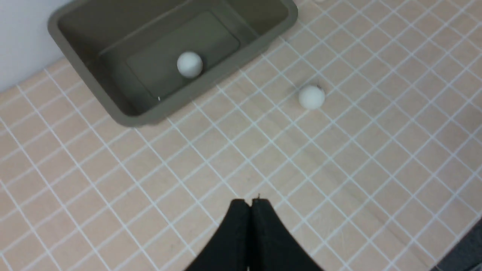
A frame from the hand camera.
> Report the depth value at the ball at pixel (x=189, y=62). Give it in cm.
52.4 centimeters
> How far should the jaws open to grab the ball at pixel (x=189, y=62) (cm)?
3.9 centimeters
